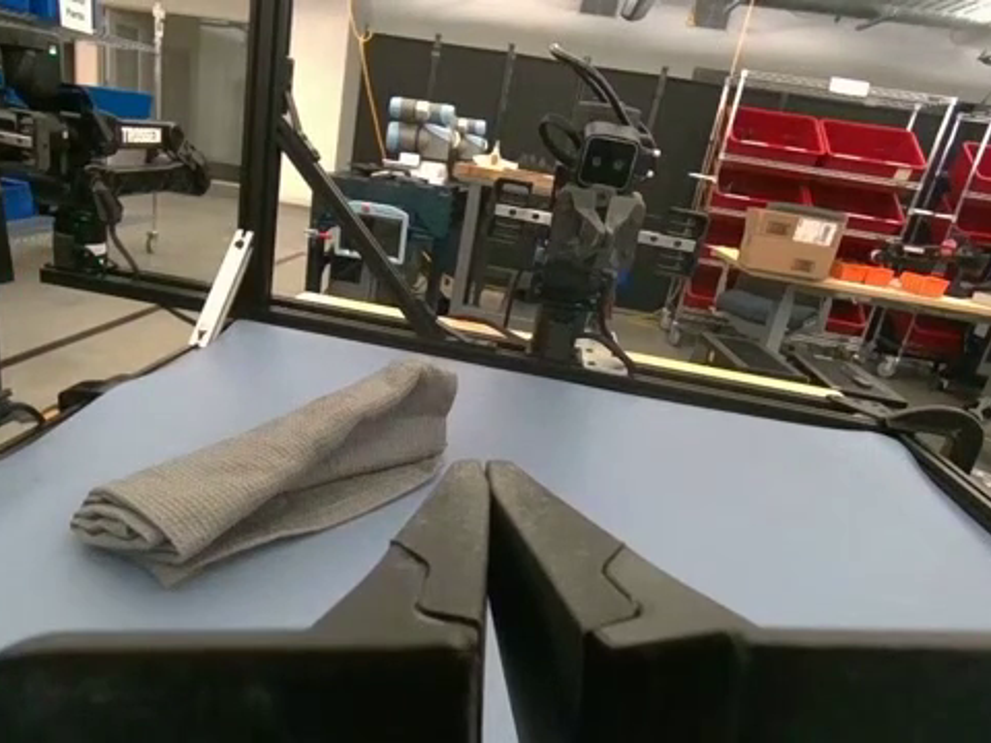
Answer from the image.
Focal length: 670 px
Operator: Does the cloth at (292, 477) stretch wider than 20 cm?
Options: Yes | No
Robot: No
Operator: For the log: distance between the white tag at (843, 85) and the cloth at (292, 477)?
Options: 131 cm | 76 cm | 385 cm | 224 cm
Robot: 385 cm
